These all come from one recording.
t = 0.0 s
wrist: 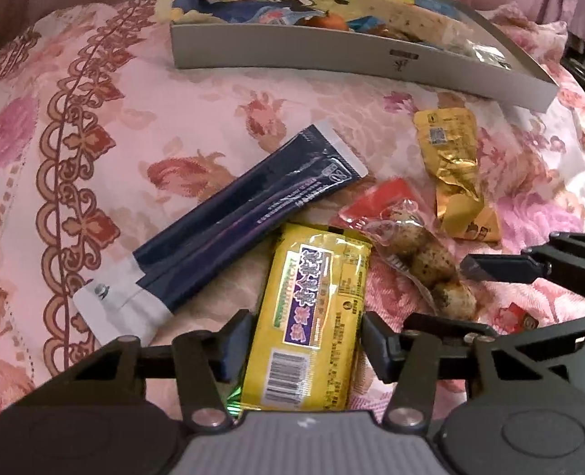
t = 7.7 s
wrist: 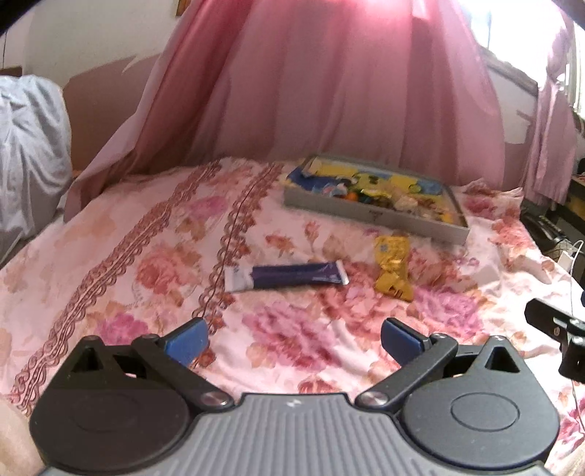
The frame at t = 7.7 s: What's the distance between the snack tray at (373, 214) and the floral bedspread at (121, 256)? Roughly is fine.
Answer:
That's roughly 42cm.
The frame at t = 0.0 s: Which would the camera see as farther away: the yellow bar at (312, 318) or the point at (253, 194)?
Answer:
The point at (253, 194) sits farther back.
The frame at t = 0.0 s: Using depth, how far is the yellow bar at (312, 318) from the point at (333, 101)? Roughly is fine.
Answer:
They're about 14cm apart.
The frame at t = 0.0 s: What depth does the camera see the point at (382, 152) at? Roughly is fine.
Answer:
I'd estimate 21cm.
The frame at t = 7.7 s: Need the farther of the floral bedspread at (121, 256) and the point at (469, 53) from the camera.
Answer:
the point at (469, 53)
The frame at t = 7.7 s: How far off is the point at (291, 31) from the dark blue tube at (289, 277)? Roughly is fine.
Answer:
65cm or so.
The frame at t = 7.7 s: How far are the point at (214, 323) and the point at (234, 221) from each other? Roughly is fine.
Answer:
My estimate is 19cm.
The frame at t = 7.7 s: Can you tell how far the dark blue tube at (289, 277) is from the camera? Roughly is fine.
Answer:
Estimated at 38cm.
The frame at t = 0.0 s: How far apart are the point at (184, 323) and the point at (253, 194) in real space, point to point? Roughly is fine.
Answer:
It's about 7cm.
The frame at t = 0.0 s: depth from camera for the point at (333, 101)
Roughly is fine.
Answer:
The camera is 21cm from the point at (333, 101).
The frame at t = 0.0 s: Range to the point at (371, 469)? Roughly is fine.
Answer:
Estimated at 5cm.
